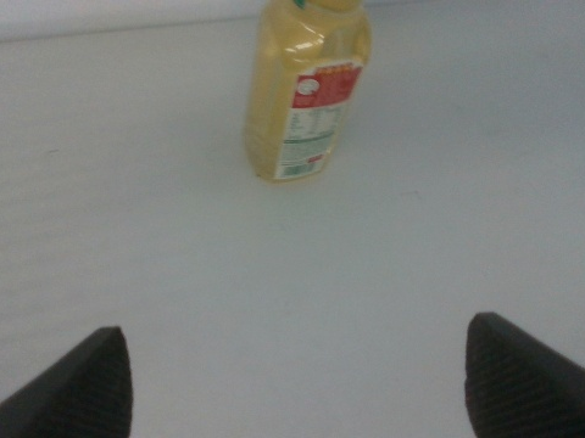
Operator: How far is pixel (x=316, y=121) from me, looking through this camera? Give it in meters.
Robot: 0.352 meters
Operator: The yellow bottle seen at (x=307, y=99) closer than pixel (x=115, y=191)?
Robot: yes
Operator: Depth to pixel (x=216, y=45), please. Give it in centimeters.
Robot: 50.5 centimeters
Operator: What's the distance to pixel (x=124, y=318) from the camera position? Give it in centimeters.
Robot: 35.6 centimeters
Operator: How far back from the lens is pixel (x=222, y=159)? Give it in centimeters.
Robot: 43.5 centimeters
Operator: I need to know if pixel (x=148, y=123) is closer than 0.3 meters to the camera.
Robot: no
